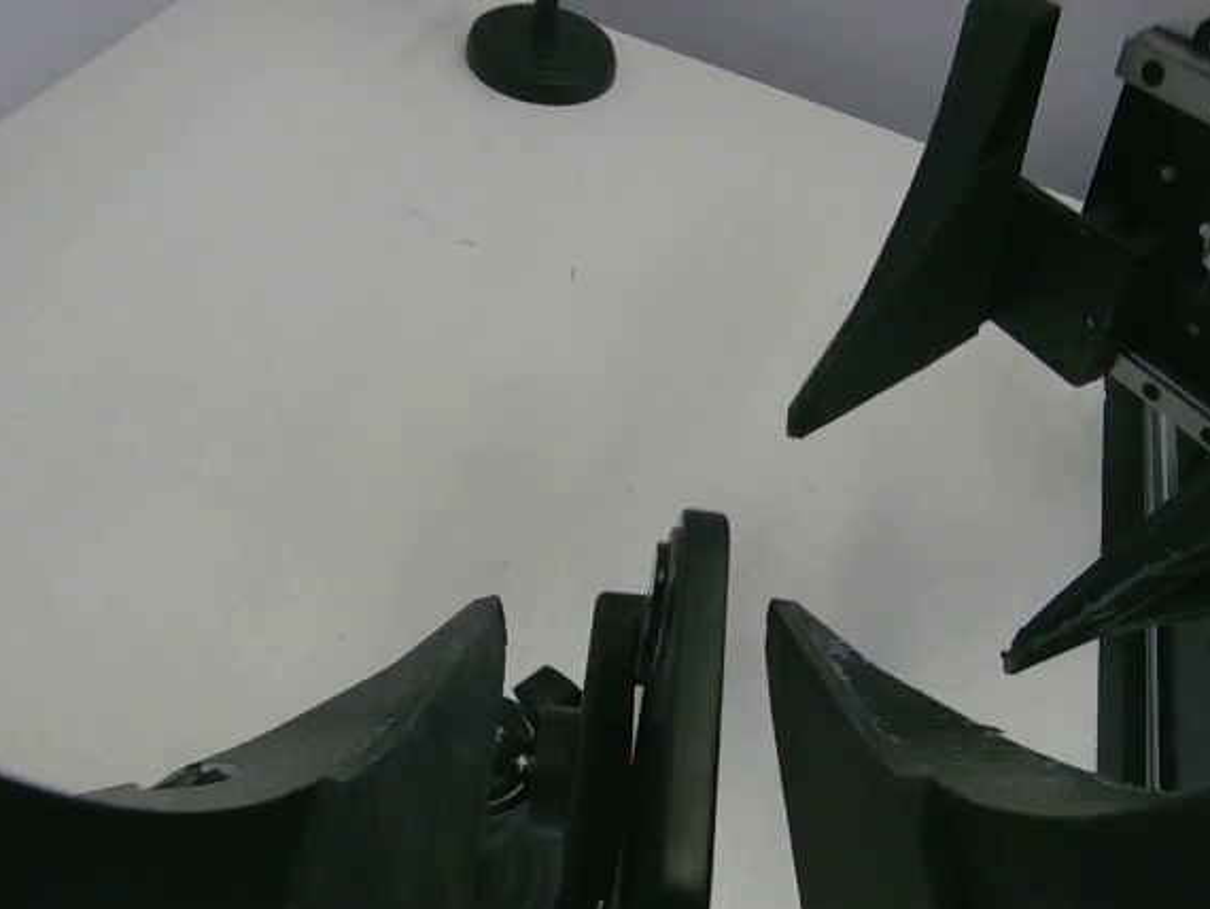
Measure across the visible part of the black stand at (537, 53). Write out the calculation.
True size ~ 11.0 cm
Edges: (468, 53), (614, 53)
Apparent size = 614 - 468 = 146 px
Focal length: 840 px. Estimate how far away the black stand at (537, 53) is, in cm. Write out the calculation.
Depth = focal length * true size / apparent size = 840 * 11.0 / 146 = 63.3 cm
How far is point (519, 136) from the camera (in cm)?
57.5
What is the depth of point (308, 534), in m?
0.39
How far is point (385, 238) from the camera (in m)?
0.50
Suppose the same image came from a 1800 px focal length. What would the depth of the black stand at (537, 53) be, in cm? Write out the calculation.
Depth = focal length * true size / apparent size = 1800 * 11.0 / 146 = 135.6 cm
